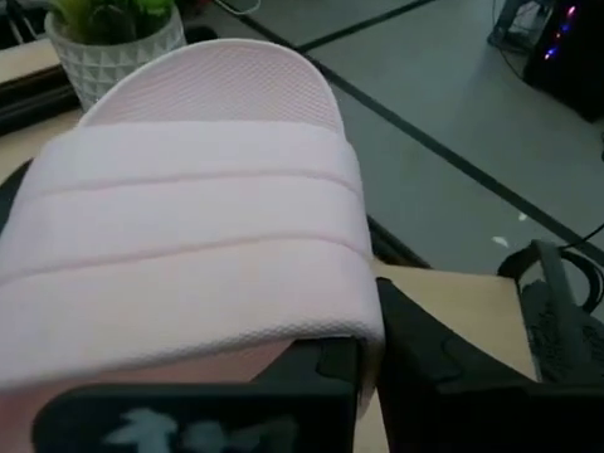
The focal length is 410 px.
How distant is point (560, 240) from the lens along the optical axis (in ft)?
4.89

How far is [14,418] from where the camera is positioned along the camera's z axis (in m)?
0.09

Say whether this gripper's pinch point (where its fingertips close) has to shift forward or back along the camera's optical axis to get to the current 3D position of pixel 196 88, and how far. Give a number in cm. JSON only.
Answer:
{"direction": "forward", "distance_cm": 2.3}

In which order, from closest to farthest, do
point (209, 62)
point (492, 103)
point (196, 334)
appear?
point (196, 334)
point (209, 62)
point (492, 103)

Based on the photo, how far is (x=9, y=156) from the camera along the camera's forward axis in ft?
1.51

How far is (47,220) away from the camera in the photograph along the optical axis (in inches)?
3.86

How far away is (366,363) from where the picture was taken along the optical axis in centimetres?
8.0

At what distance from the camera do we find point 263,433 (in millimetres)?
36

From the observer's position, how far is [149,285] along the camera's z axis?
0.292 feet

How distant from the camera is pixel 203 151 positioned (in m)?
0.11

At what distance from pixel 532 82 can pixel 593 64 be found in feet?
0.99

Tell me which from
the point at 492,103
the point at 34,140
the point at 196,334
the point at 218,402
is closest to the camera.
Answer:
the point at 218,402

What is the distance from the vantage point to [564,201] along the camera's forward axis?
5.294 ft

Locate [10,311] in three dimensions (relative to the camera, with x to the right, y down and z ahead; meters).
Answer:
(-0.061, 0.018, 0.088)

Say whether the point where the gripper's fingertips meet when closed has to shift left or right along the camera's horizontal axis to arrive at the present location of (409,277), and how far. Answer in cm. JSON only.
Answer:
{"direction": "right", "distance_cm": 4.3}

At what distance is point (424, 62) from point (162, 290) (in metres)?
2.45

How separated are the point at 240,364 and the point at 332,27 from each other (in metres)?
2.66

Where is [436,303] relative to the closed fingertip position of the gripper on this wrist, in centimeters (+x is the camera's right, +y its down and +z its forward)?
(5.5, 2.1, 10.2)

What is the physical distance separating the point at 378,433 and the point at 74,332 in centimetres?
13.9

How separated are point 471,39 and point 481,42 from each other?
0.201 ft

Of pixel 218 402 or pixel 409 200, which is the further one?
pixel 409 200

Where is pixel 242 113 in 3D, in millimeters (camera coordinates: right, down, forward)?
(-19, -36, 131)

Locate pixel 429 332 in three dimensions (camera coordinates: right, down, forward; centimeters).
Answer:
(2.3, 1.9, 7.3)

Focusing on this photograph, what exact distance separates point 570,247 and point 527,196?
1.109 ft

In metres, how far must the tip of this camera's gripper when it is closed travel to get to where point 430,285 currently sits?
0.12

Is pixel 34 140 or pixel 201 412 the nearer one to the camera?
pixel 201 412

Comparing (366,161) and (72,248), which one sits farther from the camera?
(366,161)
